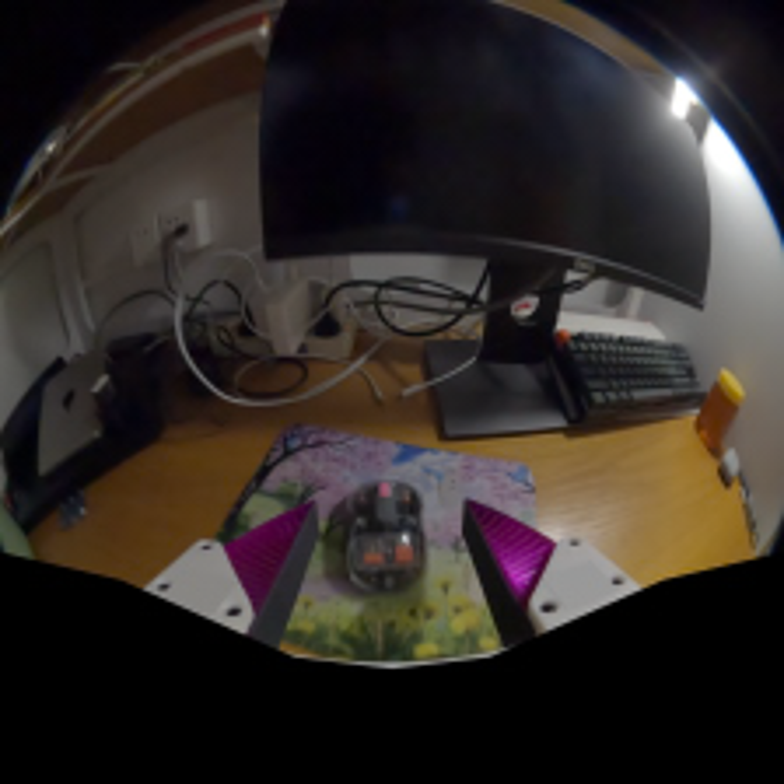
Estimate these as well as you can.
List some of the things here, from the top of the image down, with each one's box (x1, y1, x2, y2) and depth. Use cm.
- white wall socket: [158, 200, 214, 252]; 35.2 cm
- black keyboard: [560, 332, 704, 420]; 31.3 cm
- colorful floral mouse pad: [217, 427, 536, 662]; 17.3 cm
- white power strip: [528, 539, 640, 634]; 7.0 cm

